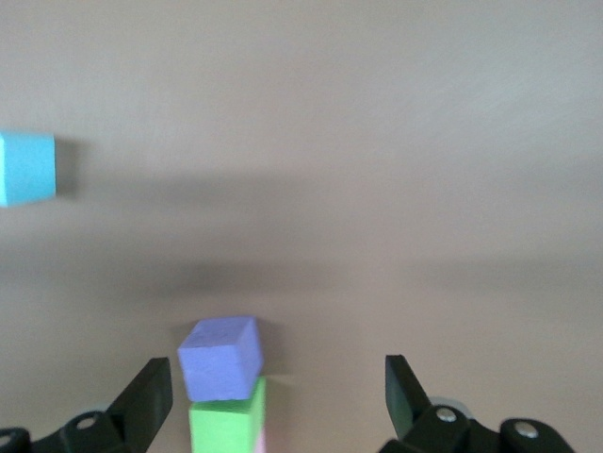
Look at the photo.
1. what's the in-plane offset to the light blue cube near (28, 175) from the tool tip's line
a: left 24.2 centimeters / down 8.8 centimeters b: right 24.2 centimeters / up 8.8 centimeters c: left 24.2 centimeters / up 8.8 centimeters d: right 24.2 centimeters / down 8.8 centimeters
c
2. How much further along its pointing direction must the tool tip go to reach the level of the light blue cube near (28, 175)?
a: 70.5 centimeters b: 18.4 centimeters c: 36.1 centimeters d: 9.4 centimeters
b
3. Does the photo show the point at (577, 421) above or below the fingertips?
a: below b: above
a
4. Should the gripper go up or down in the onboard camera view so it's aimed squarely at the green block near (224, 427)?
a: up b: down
b
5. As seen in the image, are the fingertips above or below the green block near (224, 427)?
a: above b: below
a
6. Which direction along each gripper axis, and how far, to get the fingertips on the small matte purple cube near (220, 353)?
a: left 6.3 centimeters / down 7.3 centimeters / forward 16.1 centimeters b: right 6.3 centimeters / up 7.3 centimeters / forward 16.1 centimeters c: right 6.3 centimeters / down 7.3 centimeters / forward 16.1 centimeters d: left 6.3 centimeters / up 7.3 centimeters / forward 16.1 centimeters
a
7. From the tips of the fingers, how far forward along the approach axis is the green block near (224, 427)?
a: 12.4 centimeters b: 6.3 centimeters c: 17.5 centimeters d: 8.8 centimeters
c
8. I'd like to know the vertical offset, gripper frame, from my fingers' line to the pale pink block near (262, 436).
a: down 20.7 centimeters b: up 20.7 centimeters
a
